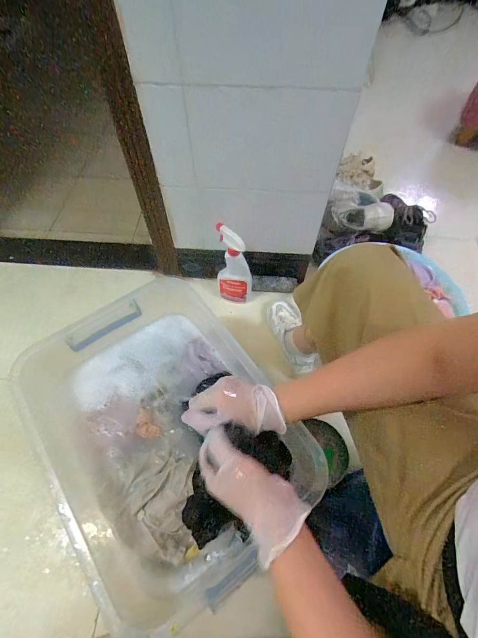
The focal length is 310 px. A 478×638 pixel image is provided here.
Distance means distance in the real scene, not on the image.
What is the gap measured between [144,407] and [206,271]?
19.93 inches

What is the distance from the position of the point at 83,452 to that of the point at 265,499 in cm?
38.8

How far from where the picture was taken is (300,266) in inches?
37.54

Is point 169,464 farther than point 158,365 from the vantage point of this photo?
No

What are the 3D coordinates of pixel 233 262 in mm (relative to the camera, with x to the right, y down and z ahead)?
(-14, -145, 812)

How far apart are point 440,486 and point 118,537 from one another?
458 mm

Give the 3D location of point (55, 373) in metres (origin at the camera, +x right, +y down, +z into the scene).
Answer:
(-0.355, 0.105, 0.604)

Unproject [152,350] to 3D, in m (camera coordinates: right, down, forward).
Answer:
(-0.180, 0.066, 0.655)

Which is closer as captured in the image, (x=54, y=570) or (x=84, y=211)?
(x=54, y=570)

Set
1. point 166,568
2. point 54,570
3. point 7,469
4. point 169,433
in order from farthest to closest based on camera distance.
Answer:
1. point 7,469
2. point 54,570
3. point 169,433
4. point 166,568

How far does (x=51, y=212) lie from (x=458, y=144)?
1654mm

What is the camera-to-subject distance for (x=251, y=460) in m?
0.331

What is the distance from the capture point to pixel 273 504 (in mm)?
310

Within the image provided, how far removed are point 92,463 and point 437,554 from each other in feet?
1.677

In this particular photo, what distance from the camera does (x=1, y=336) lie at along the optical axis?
890 millimetres

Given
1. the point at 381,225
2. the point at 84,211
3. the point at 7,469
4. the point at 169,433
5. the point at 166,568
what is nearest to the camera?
the point at 166,568

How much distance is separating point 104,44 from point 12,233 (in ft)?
2.735

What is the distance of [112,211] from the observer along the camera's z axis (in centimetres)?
103.3

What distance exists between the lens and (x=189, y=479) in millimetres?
524

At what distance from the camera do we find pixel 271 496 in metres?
0.315

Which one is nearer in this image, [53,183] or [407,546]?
[407,546]

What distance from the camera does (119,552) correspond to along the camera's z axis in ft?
1.519

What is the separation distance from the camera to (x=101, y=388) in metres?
0.608
